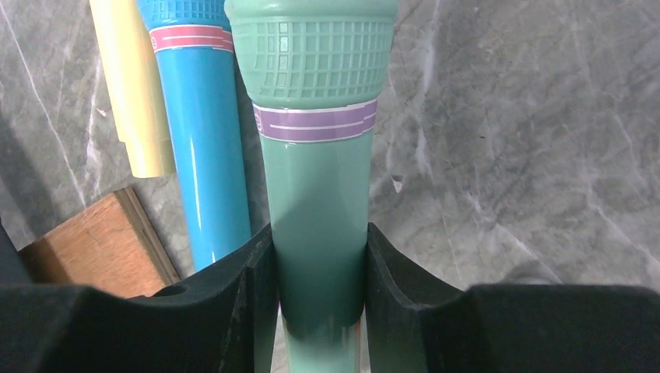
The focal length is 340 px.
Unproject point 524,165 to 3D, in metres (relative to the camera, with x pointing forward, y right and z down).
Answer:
(0.149, 0.084, -0.009)

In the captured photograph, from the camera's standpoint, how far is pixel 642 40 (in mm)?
128

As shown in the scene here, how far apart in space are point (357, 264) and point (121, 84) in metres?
0.151

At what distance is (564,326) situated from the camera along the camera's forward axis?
31 mm

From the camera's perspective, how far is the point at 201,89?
0.154 metres

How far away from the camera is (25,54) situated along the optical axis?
0.227 metres

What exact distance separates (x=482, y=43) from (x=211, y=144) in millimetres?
130

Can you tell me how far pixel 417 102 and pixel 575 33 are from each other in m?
0.066

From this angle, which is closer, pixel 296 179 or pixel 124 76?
pixel 296 179

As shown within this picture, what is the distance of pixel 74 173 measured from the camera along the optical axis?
0.775ft

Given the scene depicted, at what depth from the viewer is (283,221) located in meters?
0.105

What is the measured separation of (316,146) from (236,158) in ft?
0.303

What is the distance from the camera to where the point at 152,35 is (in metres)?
0.151

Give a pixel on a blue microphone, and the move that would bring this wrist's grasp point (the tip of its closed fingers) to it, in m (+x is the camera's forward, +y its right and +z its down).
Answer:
(198, 140), offset (0.010, -0.059, -0.040)

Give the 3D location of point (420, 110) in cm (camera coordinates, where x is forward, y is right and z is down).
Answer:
(15.7, 3.9, -3.5)

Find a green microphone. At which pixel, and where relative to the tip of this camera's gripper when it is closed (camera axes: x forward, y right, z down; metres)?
(315,155), offset (-0.057, 0.000, -0.027)

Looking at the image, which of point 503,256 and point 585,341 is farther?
point 503,256

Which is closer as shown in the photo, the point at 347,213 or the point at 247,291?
the point at 247,291

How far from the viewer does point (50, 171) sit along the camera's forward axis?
24.3cm
